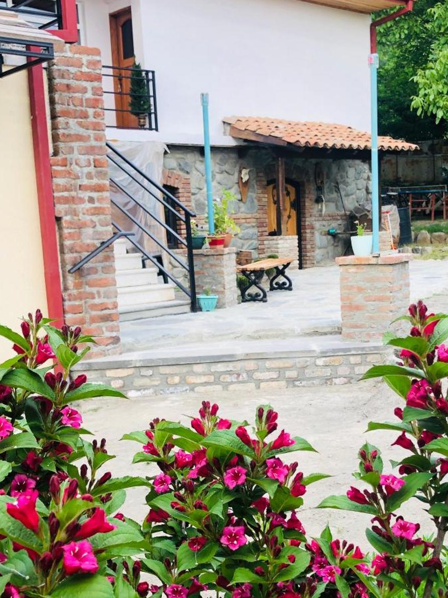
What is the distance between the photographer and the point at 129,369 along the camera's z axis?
25.2ft

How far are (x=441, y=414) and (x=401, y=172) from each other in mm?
27460

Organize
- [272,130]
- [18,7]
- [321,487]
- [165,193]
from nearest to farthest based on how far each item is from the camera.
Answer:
[321,487]
[18,7]
[165,193]
[272,130]

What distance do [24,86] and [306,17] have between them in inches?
402

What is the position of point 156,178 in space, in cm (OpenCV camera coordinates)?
(-106, -189, 1363)

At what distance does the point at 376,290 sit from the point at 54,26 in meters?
4.29

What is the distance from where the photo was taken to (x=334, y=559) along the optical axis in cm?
188

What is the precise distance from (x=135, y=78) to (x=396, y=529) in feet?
41.6

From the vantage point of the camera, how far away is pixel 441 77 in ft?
71.2

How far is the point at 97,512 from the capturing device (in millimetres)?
1140

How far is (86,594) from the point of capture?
106 cm

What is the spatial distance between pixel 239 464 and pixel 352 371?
615cm

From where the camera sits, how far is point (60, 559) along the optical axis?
1100mm

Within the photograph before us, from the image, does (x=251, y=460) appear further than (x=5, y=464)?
Yes

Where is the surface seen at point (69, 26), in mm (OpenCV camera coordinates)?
(-1286, -2270, 7411)

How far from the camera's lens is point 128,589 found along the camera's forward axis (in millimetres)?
1224

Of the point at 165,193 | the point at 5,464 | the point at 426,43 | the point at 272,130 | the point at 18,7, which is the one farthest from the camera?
the point at 426,43

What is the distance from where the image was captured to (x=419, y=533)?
3.94m

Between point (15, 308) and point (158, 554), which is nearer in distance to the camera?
point (158, 554)

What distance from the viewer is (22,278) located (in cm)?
743

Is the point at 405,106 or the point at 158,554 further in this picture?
the point at 405,106

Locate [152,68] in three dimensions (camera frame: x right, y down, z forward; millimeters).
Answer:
(-1115, -3607, 13790)

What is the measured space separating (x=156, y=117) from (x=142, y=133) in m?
0.41
